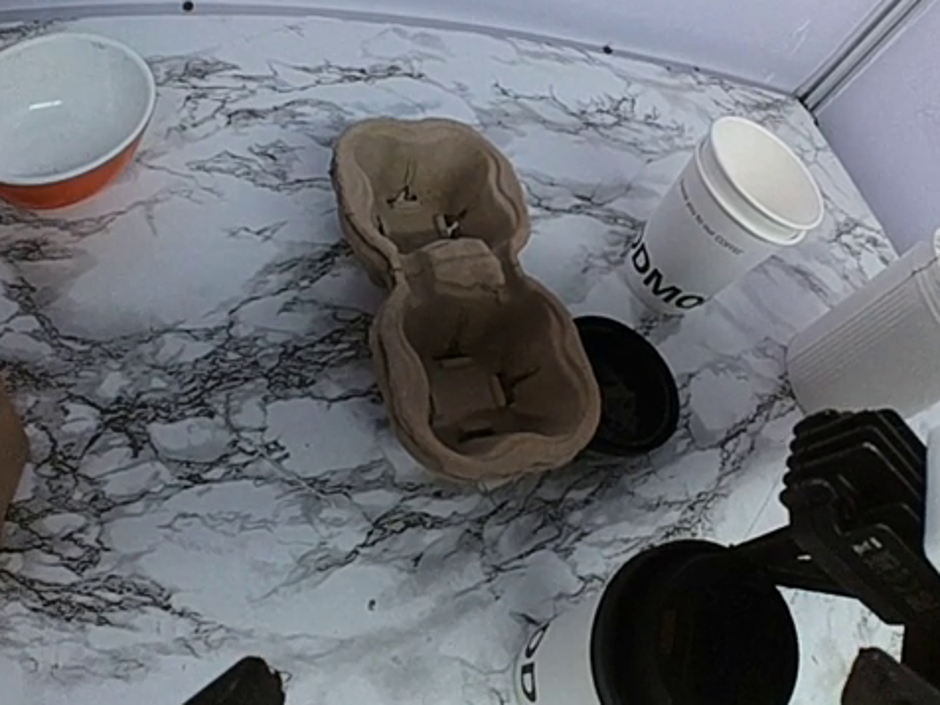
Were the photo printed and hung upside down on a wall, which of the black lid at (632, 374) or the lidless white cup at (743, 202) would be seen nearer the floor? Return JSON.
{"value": "the lidless white cup"}
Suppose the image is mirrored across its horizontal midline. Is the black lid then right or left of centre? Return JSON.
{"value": "right"}
